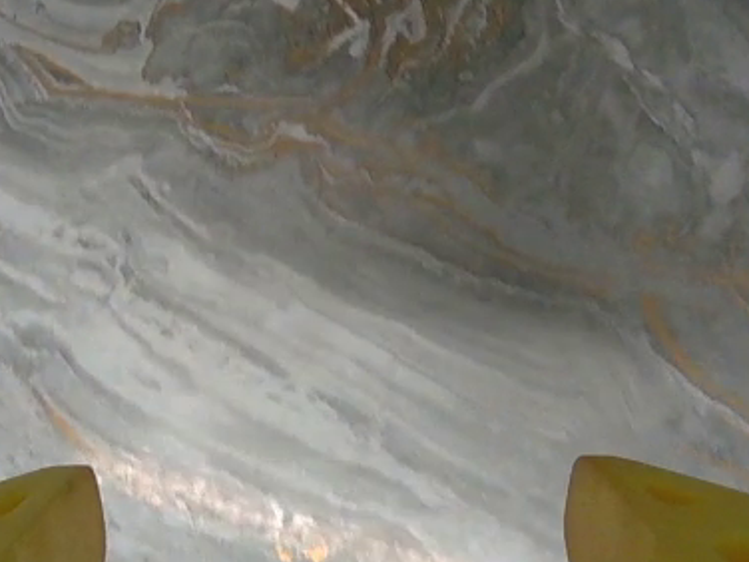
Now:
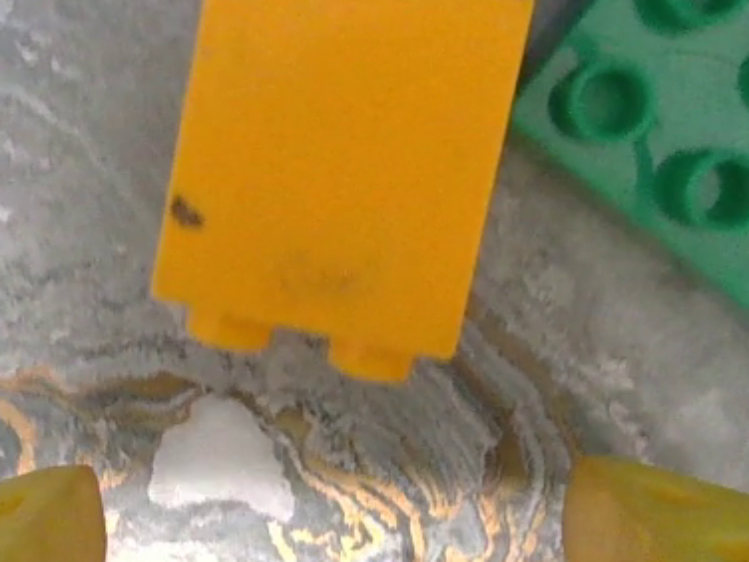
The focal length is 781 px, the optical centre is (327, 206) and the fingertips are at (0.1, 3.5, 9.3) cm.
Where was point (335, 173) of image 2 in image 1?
out of view
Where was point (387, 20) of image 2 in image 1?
out of view
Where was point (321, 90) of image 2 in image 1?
out of view
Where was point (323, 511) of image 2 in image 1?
[318, 2]
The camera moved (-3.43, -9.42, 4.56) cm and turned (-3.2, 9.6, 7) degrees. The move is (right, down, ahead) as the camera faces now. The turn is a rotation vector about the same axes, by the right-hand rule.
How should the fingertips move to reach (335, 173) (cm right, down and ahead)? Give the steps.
Same point in image 1: out of view, so can't triangulate
Depth by eye ≈ 7.7 cm
Right of the camera = (x - centre x) · depth / focal length = (335 - 327) · 7.7 / 781 = 0.1 cm
Down from the camera = (y - centre y) · depth / focal length = (173 - 206) · 7.7 / 781 = -0.3 cm
From the fingertips = (right, down, depth) - fingertips = (0.1, -0.3, 7.7) - (0.1, 3.5, 9.3) = (0.0, -3.8, -1.6) cm
If I closed now, would that point be between the fingertips? no
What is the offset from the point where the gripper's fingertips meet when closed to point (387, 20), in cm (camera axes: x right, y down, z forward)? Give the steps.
Same point in image 1: out of view, so can't triangulate
Depth by eye ≈ 7.5 cm
Right of the camera = (x - centre x) · depth / focal length = (387 - 327) · 7.5 / 781 = 0.6 cm
Down from the camera = (y - centre y) · depth / focal length = (20 - 206) · 7.5 / 781 = -1.8 cm
From the fingertips = (right, down, depth) - fingertips = (0.6, -1.8, 7.5) - (0.1, 3.5, 9.3) = (0.5, -5.3, -1.8) cm
If I closed now, would that point be between the fingertips? no
